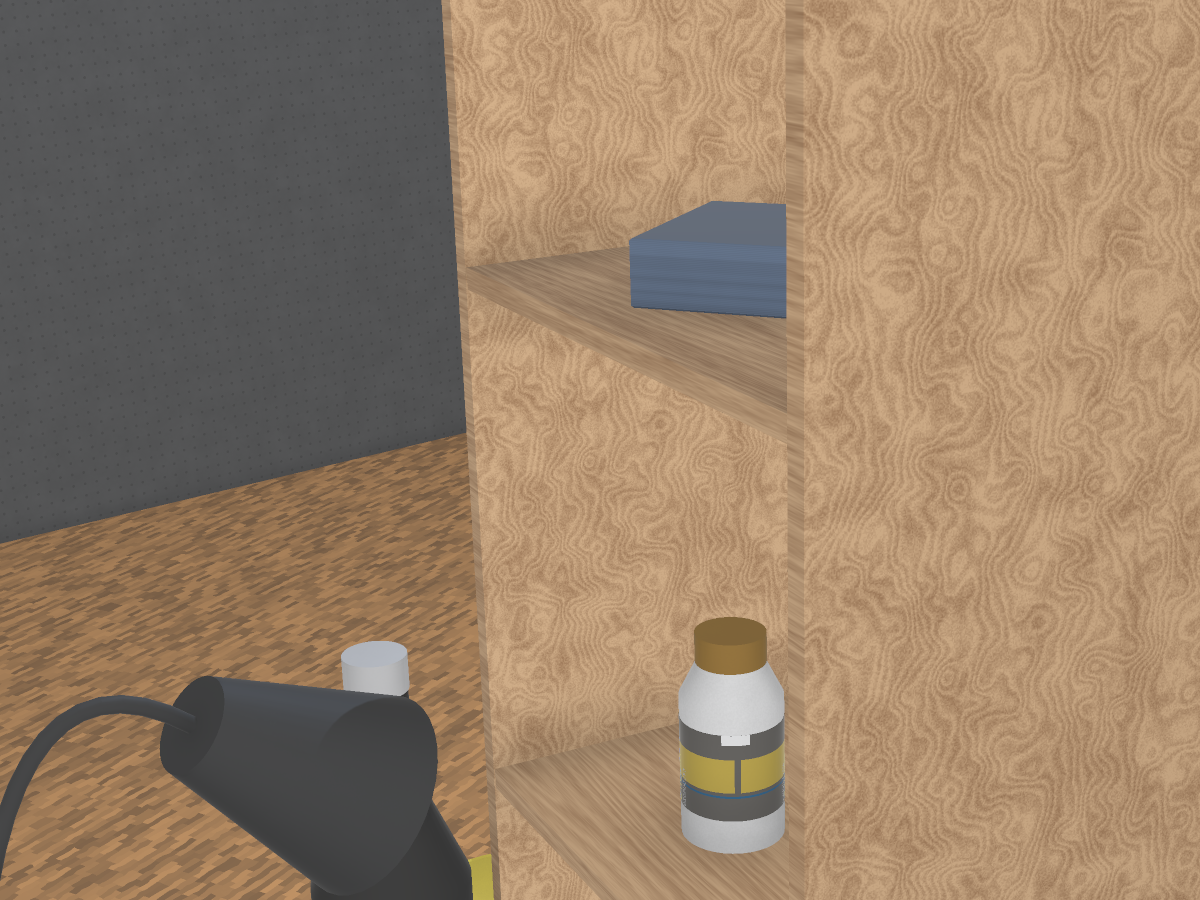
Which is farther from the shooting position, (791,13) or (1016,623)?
(1016,623)

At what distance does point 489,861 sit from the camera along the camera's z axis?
3.875 ft

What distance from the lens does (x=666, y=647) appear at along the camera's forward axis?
34.74 inches

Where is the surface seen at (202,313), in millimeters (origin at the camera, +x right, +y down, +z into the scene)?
(-835, -287, 3919)

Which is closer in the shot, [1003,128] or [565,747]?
[1003,128]

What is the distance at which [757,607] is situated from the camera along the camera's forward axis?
0.900m

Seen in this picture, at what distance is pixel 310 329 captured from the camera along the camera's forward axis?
13.391ft

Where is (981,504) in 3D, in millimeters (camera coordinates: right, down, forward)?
(121, 17, 593)

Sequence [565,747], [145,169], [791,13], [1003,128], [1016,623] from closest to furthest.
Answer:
[791,13]
[1003,128]
[1016,623]
[565,747]
[145,169]

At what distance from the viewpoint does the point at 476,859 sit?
117.8 centimetres

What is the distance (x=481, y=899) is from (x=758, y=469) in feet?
1.407

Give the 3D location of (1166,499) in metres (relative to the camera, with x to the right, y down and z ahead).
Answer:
(0.191, 0.017, 0.628)

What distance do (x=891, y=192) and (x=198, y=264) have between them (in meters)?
3.480

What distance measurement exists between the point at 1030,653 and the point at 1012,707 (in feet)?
0.063

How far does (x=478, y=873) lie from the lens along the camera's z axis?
1178mm

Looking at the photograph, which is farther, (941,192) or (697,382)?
(697,382)

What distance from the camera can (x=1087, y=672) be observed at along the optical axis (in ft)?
2.076

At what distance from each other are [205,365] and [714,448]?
321.5 cm

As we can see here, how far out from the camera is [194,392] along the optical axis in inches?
155.44

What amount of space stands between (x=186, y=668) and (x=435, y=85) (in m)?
1.576

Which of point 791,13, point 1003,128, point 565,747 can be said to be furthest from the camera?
point 565,747

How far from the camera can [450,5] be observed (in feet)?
2.476

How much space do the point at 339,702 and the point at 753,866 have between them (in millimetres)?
183
